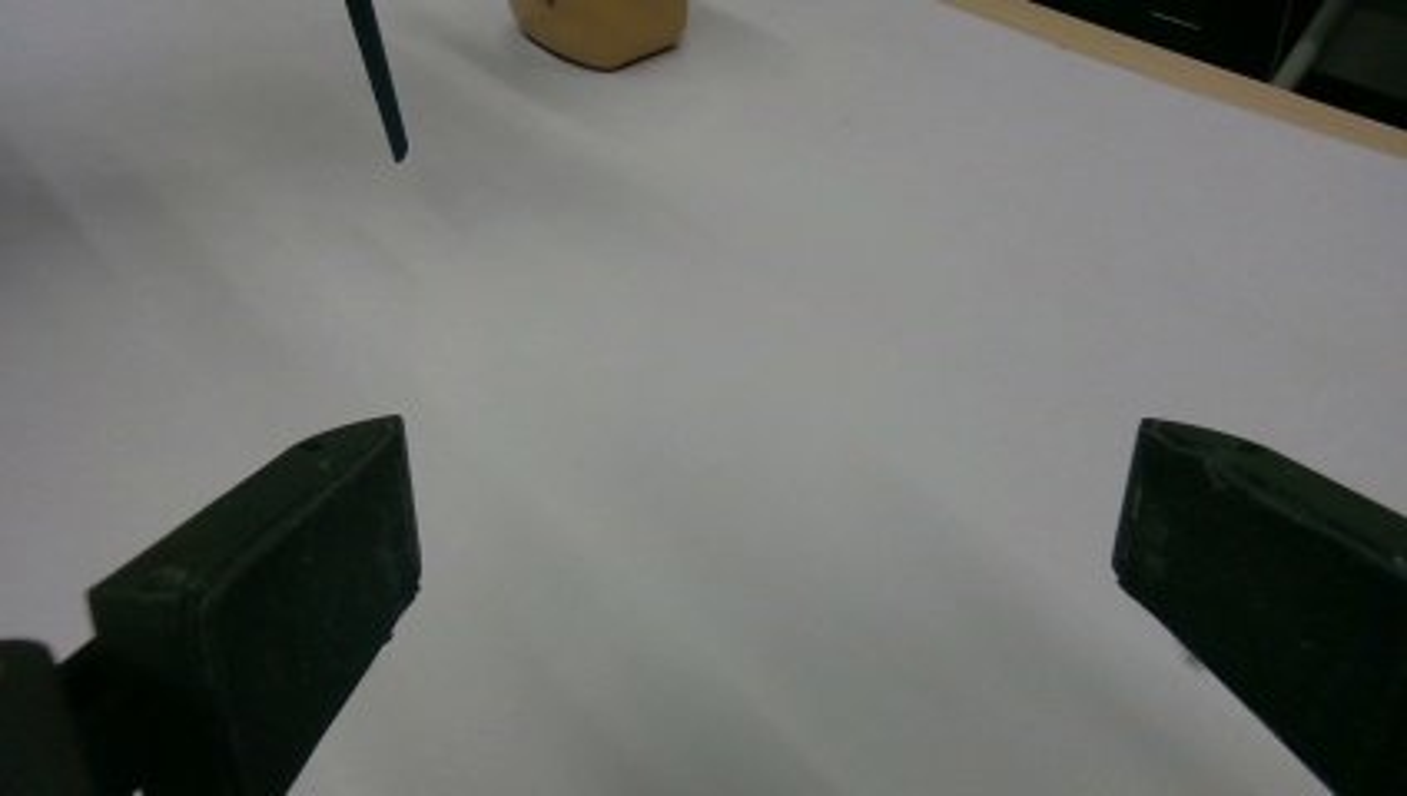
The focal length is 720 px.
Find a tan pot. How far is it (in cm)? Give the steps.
Location: (602, 34)
Edges: (525, 34), (678, 34)
Size in the image = 678 - 525 = 153 px
True size ≈ 6.7 cm
Distance from the camera = focal length × true size / size in the image = 720 × 6.7 / 153 = 31.5 cm
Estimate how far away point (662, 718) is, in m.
0.136
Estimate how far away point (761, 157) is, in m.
0.272
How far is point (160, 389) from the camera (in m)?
0.185
